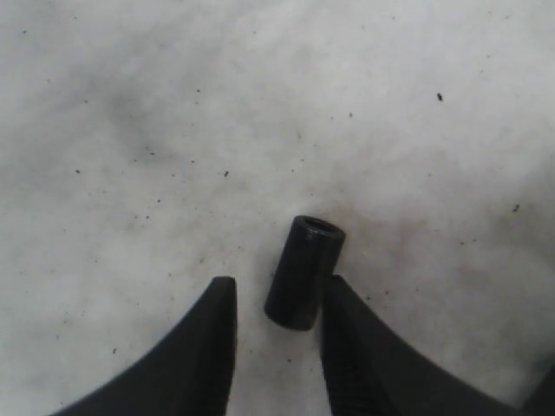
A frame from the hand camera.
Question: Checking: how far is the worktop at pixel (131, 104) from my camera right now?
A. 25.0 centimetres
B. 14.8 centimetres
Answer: B

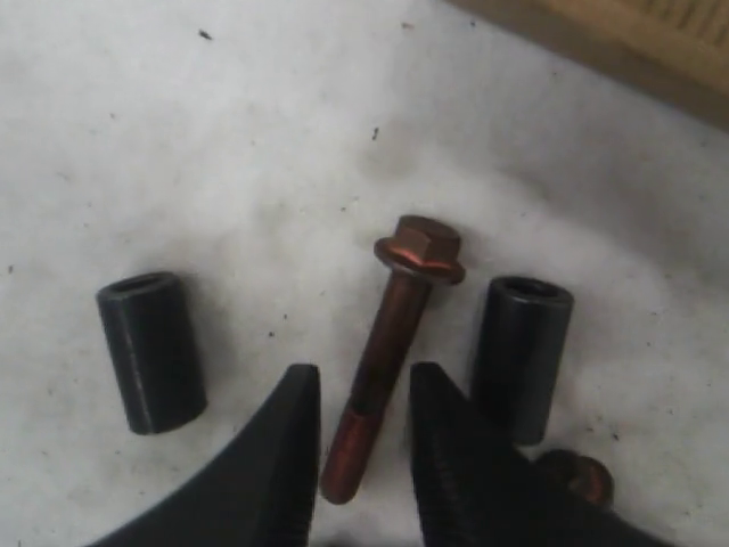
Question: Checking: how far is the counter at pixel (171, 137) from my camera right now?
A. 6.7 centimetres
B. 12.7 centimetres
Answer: B

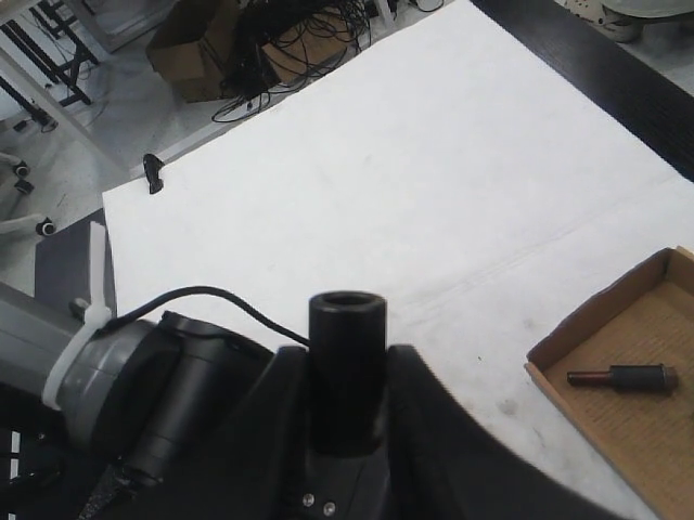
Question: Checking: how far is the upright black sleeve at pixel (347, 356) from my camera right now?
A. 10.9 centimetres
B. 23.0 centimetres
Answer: A

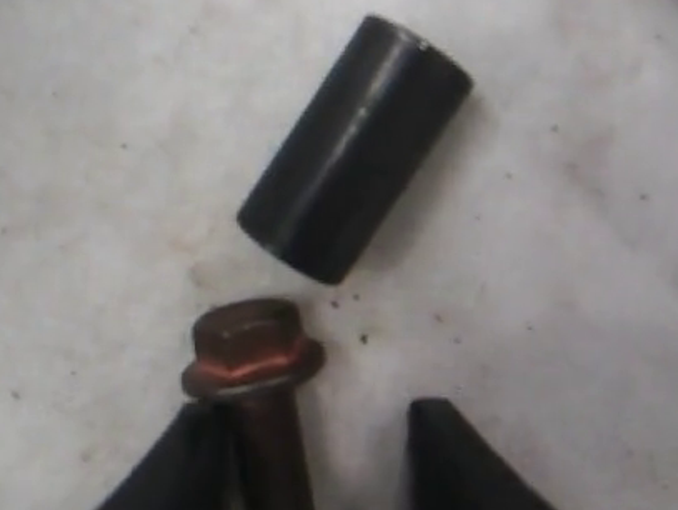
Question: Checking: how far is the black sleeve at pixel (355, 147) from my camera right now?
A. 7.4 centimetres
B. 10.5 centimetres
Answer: B

